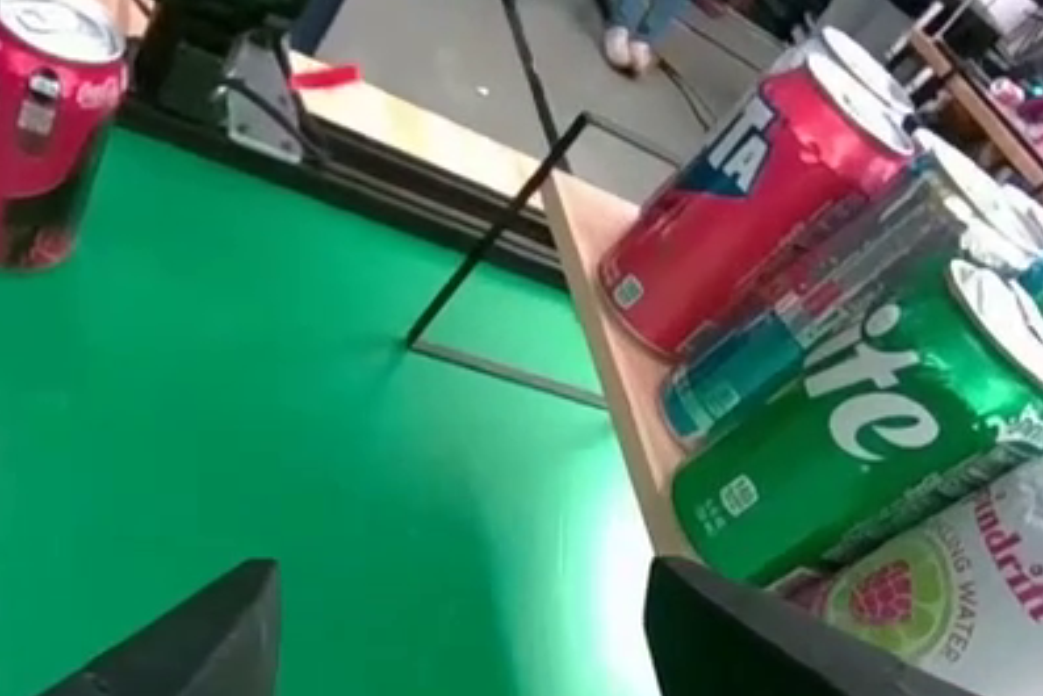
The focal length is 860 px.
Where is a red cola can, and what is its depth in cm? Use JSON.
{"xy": [807, 151], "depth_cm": 31.2}
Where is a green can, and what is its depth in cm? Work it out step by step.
Pixel: (936, 392)
Edge pixels: (806, 351), (932, 510)
Size in the image = √((932 - 806)² + (510 - 351)²) = 203 px
Real size ≈ 6.1 cm
Depth = focal length · real size / size in the image = 860 · 6.1 / 203 = 25.8 cm
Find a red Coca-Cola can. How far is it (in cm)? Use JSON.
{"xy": [43, 69], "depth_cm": 33.2}
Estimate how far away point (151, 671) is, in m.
0.07
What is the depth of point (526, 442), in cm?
54.7
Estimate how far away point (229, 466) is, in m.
0.42
